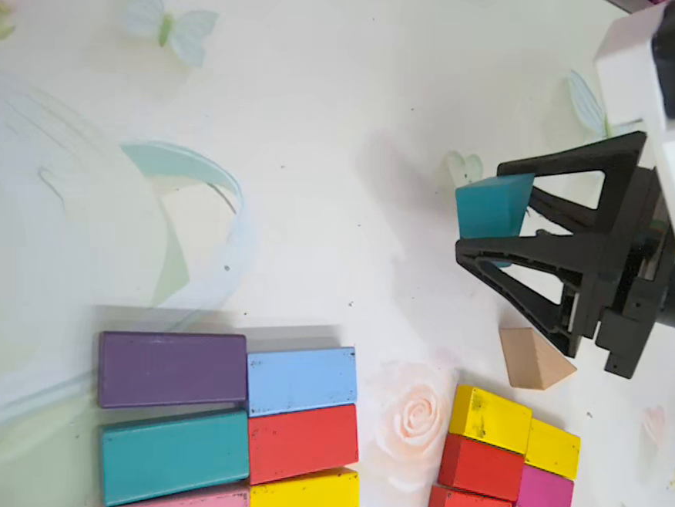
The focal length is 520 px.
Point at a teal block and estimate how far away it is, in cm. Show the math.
Location: (166, 457)
Endpoints: (170, 420), (179, 492)
Size in pixels = √((179 − 170)² + (492 − 420)²) = 73 px
Real size ≈ 2.9 cm
Distance = focal length × real size ÷ size in pixels = 520 × 2.9 ÷ 73 = 20.7 cm
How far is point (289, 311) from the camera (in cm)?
27.5
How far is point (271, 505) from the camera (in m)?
0.25
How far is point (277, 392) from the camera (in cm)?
25.3
